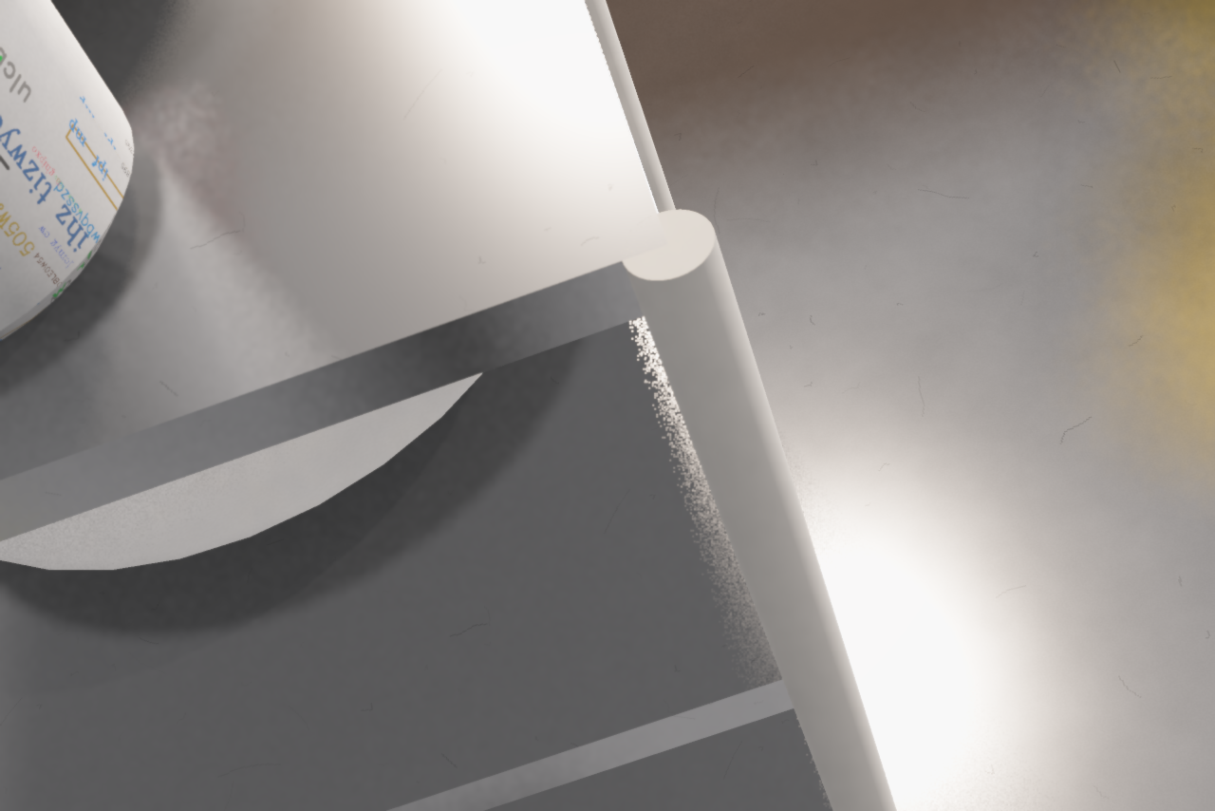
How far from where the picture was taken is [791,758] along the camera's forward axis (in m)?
0.49

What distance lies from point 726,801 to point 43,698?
20.2 centimetres

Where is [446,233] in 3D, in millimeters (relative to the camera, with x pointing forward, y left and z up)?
(272, 27, 29)

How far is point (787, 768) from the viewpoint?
493 mm

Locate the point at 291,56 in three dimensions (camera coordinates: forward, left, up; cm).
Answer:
(31.7, 6.2, 6.8)

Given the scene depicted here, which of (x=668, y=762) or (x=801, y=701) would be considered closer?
(x=801, y=701)

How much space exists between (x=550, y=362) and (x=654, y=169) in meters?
0.29

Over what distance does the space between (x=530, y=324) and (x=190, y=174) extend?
0.08m

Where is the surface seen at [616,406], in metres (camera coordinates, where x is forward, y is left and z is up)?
(0.420, -0.002, 0.000)

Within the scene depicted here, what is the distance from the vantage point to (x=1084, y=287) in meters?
0.77

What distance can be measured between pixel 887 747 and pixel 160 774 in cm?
34.7

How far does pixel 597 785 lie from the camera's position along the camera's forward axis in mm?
507

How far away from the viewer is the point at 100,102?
29.2 centimetres

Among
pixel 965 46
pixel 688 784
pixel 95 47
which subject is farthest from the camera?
pixel 965 46

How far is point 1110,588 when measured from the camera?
2.193 ft

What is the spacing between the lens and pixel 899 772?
643 mm

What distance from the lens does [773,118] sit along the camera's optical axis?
906 millimetres

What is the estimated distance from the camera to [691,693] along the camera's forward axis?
361 mm

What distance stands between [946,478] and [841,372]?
83 millimetres

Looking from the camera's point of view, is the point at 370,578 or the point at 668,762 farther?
the point at 668,762

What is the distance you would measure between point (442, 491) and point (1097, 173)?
0.51 m

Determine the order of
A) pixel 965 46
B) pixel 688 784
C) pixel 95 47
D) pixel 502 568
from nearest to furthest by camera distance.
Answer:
pixel 95 47 → pixel 502 568 → pixel 688 784 → pixel 965 46
